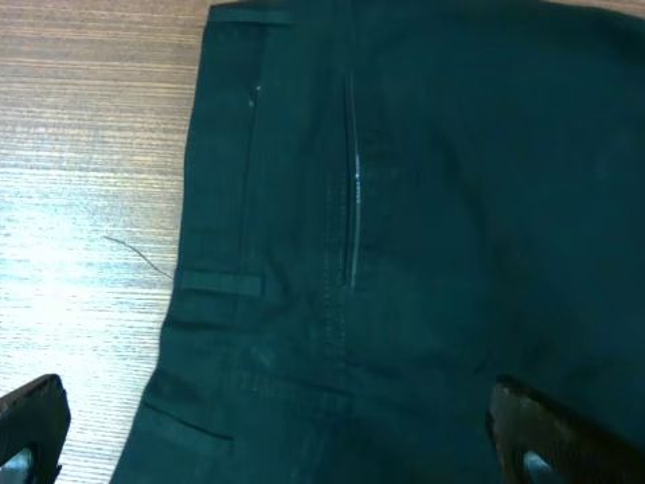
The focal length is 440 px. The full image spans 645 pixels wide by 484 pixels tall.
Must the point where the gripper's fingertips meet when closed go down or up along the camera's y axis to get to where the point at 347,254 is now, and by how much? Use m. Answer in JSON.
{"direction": "up", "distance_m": 0.027}

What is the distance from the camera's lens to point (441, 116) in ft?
0.91

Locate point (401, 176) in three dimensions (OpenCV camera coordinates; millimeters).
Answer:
(47, -39, 269)

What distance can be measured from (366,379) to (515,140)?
17.2 centimetres

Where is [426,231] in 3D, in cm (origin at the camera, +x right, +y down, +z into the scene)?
(6.1, -0.6, 26.4)

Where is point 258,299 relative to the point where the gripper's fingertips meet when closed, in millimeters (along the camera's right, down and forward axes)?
(-27, -2, 151)

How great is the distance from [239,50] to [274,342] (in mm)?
183

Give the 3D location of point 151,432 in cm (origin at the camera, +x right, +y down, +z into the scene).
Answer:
(-9.2, 10.2, 22.6)

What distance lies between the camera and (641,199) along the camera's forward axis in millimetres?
281

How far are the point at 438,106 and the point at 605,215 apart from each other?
119mm

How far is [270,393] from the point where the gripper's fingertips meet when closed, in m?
0.15

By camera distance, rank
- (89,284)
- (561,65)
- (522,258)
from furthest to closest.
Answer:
(561,65)
(522,258)
(89,284)

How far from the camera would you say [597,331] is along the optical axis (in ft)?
0.86

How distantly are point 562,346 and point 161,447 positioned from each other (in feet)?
0.76

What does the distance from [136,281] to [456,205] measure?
0.19m

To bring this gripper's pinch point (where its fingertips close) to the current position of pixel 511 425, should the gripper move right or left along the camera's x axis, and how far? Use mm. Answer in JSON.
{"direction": "right", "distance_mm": 47}

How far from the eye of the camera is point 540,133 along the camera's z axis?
283 millimetres

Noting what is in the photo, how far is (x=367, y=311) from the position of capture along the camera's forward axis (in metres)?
0.25

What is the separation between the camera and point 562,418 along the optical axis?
7.6 centimetres

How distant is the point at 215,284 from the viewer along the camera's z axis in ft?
0.80

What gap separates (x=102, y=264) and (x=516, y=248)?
241 mm

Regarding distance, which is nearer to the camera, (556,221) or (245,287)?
(245,287)

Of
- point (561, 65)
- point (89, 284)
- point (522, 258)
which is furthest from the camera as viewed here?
point (561, 65)

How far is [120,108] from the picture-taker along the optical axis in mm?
260

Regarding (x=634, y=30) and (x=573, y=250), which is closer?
(x=573, y=250)

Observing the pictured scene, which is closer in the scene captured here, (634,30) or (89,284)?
(89,284)

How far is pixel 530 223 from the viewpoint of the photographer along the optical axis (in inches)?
10.61
